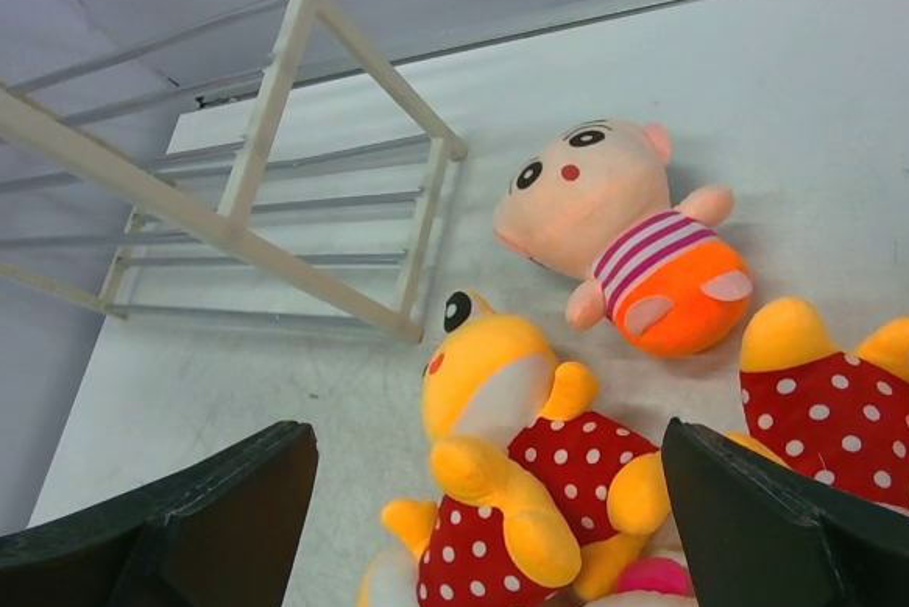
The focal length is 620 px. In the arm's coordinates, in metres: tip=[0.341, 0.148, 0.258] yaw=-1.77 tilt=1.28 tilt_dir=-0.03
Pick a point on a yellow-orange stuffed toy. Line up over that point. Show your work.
Yellow-orange stuffed toy: pixel (552, 503)
Going straight down, the gripper lands at: (702, 517)
Offset right in the image ≈ -0.062 m
Offset up in the image ≈ 0.004 m
Image right, in the arm's axes = (cos(yaw), sin(yaw)) = (cos(-1.77), sin(-1.77)) = (-0.198, -0.980)
Image up, in the arm's axes = (-sin(yaw), cos(yaw)) = (0.980, -0.198)
Move = offset right · image right + offset up · image up = -0.062 · (-0.198, -0.980) + 0.004 · (0.980, -0.198) = (0.016, 0.060) m
Goal = tip + move = (0.341, 0.148) + (0.016, 0.060) = (0.357, 0.208) m
Length of the move = √(0.016² + 0.060²) = 0.062 m
Lined up before moving (within 0.02 m)? 0.062 ≥ 0.02, so no
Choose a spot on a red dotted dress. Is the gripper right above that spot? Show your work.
Red dotted dress: pixel (838, 417)
Going straight down, the gripper lands at: (702, 517)
Offset right in the image ≈ 0.080 m
Offset up in the image ≈ 0.035 m
Image right, in the arm's axes = (cos(yaw), sin(yaw)) = (cos(-1.77), sin(-1.77)) = (-0.198, -0.980)
Image up, in the arm's axes = (-sin(yaw), cos(yaw)) = (0.980, -0.198)
Move = offset right · image right + offset up · image up = 0.080 · (-0.198, -0.980) + 0.035 · (0.980, -0.198) = (0.018, -0.085) m
Goal = tip + move = (0.341, 0.148) + (0.018, -0.085) = (0.359, 0.063) m
Length of the move = √(0.018² + (-0.085)²) = 0.087 m
Lined up (within 0.02 m)? 0.087 ≥ 0.02, so no
